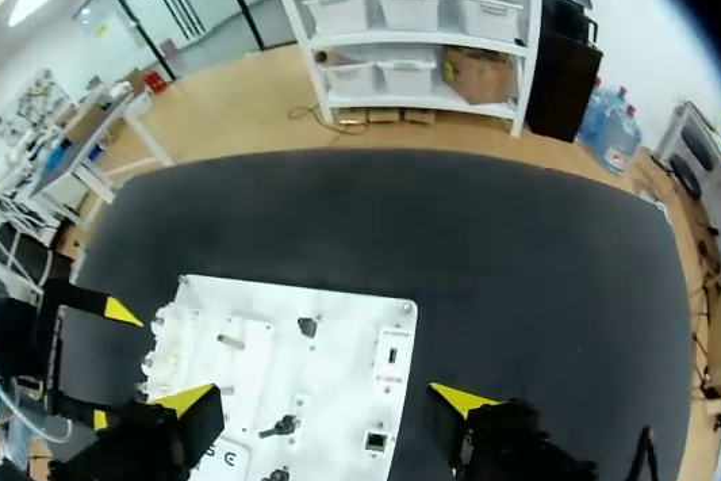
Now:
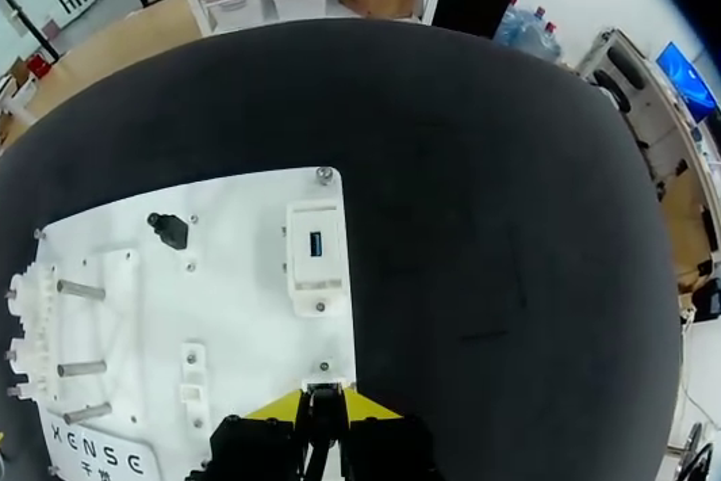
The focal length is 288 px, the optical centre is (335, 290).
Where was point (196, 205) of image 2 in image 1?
[321, 308]
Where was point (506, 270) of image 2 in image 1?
[512, 386]
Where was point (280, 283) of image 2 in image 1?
[367, 373]
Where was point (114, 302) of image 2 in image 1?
[250, 354]
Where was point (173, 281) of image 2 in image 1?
[298, 353]
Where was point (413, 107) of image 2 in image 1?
[477, 255]
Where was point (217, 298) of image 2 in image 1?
[325, 371]
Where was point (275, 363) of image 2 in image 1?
[352, 417]
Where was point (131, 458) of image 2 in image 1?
[229, 454]
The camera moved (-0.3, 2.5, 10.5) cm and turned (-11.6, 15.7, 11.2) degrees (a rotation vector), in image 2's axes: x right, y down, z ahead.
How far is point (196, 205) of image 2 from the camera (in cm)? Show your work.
Match in image 1: (321, 308)
Lens distortion: too large to triangulate
Depth by eye ≈ 16.2 cm
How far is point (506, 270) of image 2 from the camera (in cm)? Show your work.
Match in image 1: (512, 386)
Lens distortion: too large to triangulate
Depth by eye ≈ 16.0 cm
